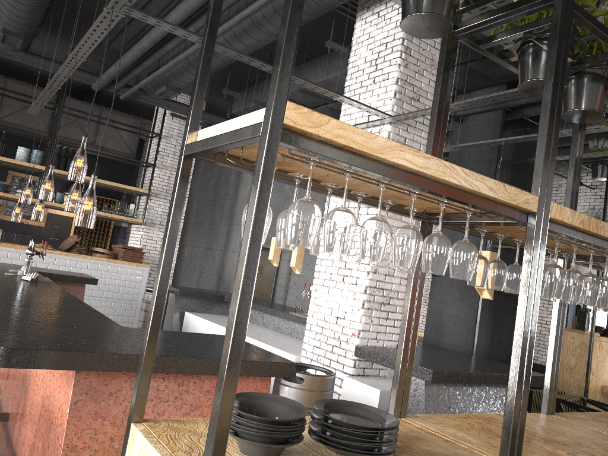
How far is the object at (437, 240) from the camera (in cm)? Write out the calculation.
Endpoints: (444, 201), (431, 274)
True span ≈ 26.4 cm
Span in the image = √((444 − 431)² + (274 − 201)²) = 74 px
Focal length ≈ 530 px
Distance = focal length × true span / span in the image = 530 × 26.4 / 74 = 189.1 cm
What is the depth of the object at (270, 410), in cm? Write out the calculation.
Endpoints: (233, 403), (306, 414)
True span ≈ 23.0 cm
Span in the image = √((306 − 233)² + (414 − 403)²) = 74 px
Distance = focal length × true span / span in the image = 530 × 23.0 / 74 = 164.7 cm
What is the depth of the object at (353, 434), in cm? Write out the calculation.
Endpoints: (309, 428), (398, 436)
True span ≈ 30.8 cm
Span in the image = √((398 − 309)² + (436 − 428)²) = 89 px
Distance = focal length × true span / span in the image = 530 × 30.8 / 89 = 183.4 cm
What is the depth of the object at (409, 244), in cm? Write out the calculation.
Endpoints: (409, 222), (403, 271)
True span ≈ 20.4 cm
Span in the image = √((409 − 403)² + (271 − 222)²) = 49 px
Distance = focal length × true span / span in the image = 530 × 20.4 / 49 = 220.7 cm
